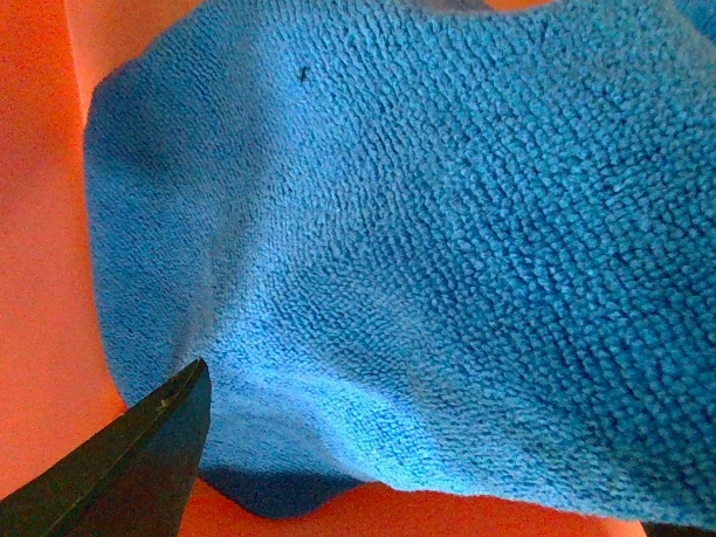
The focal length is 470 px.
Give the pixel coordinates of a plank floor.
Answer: I don't see a plank floor.
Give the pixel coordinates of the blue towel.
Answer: [452, 242]
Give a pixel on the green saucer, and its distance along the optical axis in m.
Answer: I don't see the green saucer anywhere in the frame.
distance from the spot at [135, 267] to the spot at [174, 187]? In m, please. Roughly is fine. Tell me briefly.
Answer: Estimated: 0.03 m.
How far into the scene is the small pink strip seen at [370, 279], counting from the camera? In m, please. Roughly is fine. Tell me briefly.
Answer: I don't see a small pink strip.
